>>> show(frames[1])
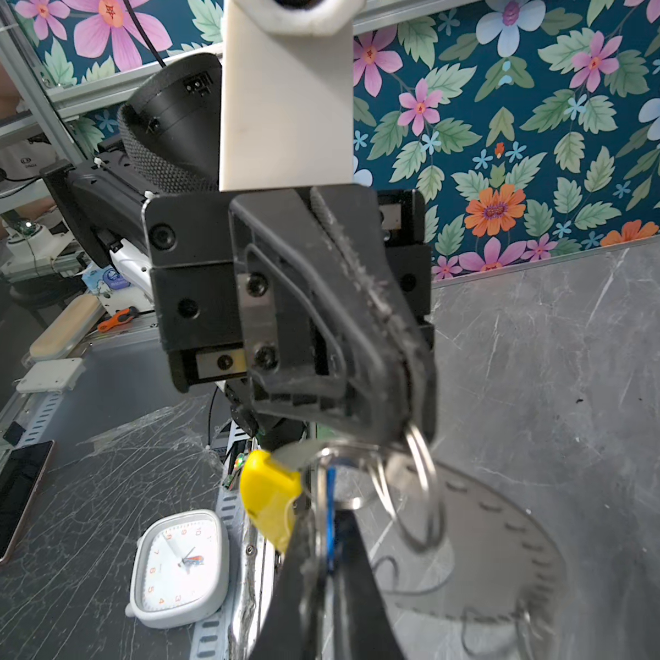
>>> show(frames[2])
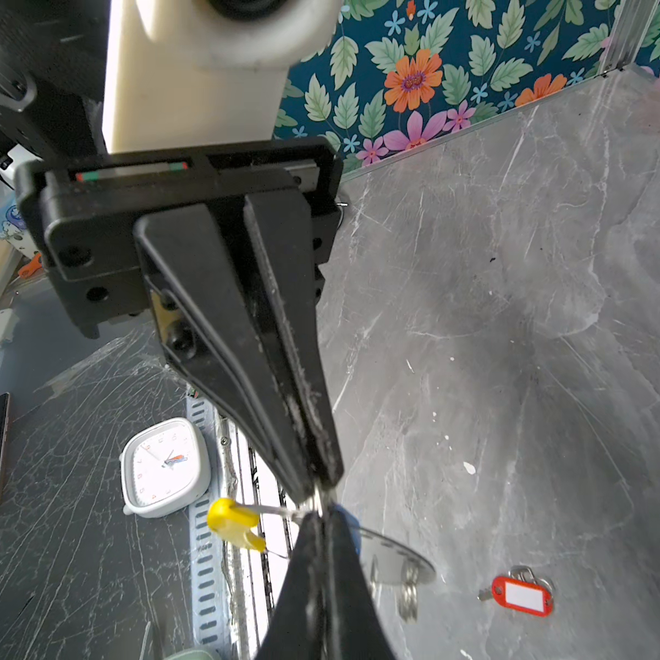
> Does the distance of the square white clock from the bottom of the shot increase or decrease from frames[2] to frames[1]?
decrease
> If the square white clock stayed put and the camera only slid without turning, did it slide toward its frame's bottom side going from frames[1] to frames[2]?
yes
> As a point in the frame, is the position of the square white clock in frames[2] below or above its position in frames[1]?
above
